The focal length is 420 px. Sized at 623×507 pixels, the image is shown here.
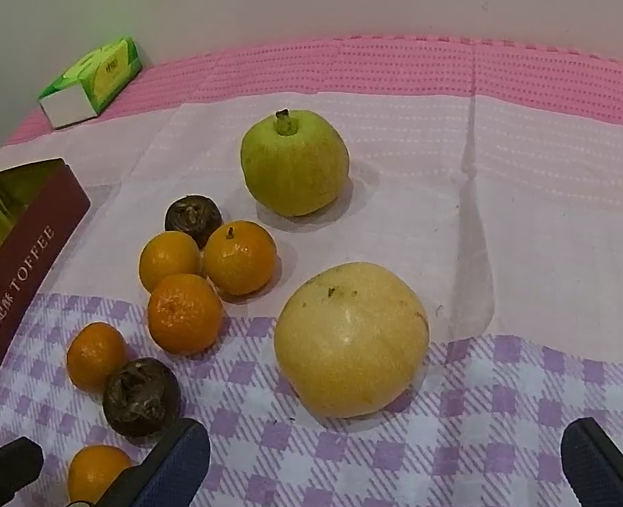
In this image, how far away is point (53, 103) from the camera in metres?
0.467

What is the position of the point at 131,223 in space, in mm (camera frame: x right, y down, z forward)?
(-140, -26, 304)

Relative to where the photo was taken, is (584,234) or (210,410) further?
(584,234)

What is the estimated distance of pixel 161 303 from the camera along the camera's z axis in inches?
7.87

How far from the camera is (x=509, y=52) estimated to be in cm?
38.8

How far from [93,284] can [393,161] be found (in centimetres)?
22.8

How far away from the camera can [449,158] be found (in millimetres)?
280

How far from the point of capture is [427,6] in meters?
0.408

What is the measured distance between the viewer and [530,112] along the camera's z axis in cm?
31.2

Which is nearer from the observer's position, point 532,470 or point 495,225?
point 532,470

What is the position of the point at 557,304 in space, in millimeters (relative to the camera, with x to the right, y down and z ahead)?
(127, 25, 190)

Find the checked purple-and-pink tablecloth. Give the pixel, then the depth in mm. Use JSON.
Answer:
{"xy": [593, 281], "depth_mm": 194}

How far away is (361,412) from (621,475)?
11.2 cm

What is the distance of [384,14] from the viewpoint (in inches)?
16.97

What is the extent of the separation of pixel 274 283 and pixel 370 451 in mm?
108

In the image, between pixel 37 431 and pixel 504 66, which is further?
pixel 504 66

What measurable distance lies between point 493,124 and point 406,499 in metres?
0.279

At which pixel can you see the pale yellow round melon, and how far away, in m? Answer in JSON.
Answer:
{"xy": [351, 339], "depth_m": 0.152}

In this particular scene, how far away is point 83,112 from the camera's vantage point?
47.7 centimetres
